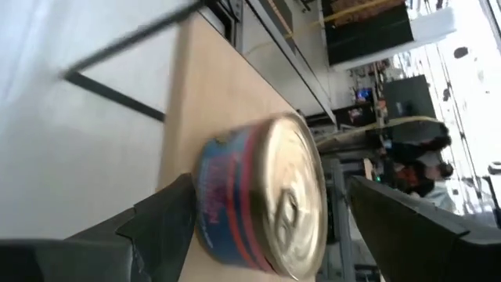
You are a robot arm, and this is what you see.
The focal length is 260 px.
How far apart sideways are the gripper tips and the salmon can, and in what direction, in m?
Left: 0.008 metres.
